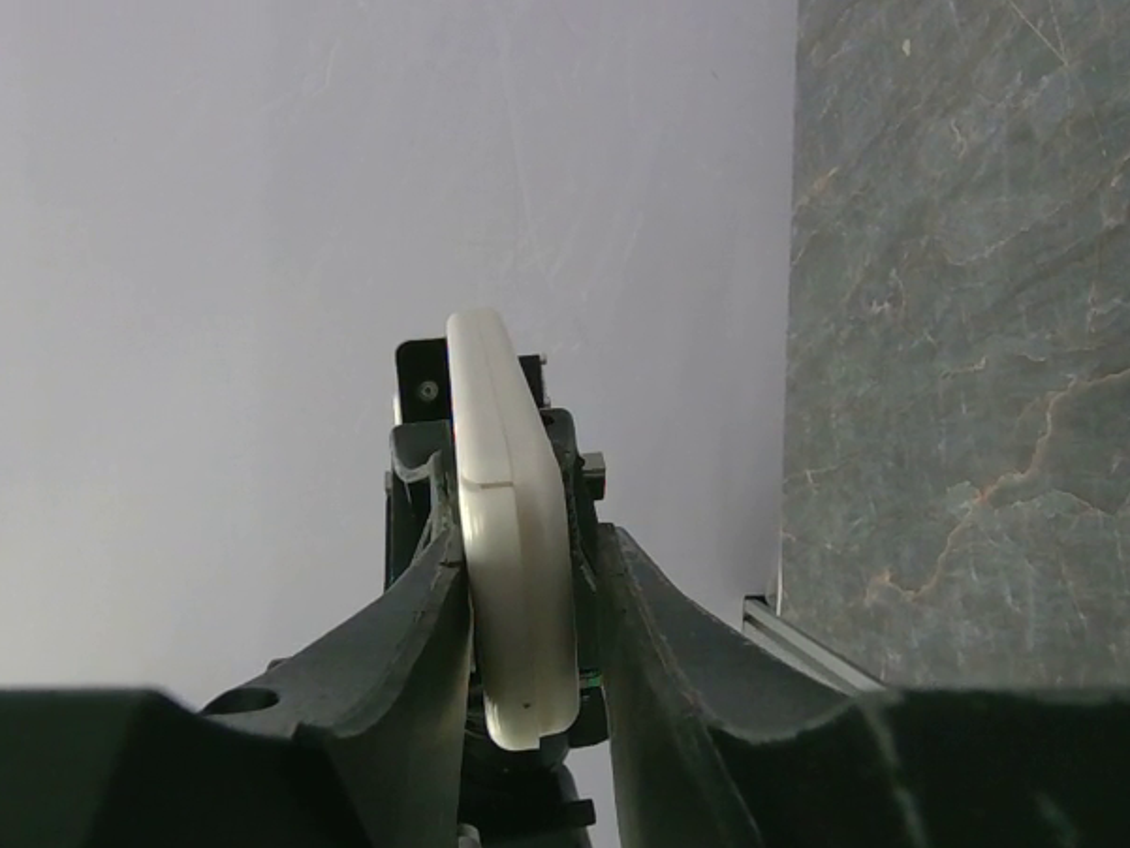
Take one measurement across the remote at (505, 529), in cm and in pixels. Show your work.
Actual size ≈ 1.7 cm
Endpoints: (462, 533), (567, 524)
Size in the image = √((567 − 462)² + (533 − 524)²) = 105 px
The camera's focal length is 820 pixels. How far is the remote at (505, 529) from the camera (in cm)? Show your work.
Depth = focal length × actual size / size in the image = 820 × 1.7 / 105 = 13.3 cm
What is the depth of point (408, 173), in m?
0.629
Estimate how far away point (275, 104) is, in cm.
61.2
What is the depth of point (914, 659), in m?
0.454
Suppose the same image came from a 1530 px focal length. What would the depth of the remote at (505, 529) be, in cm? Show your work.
Depth = focal length × actual size / size in the image = 1530 × 1.7 / 105 = 24.8 cm
